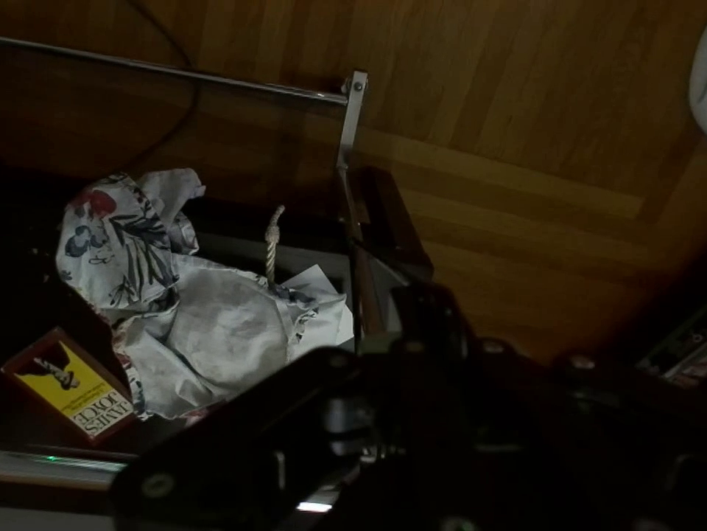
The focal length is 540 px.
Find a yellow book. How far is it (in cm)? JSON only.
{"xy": [86, 394], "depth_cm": 80.4}
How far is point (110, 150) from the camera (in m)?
1.107
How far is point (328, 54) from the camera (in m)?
1.046
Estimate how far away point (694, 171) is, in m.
1.198
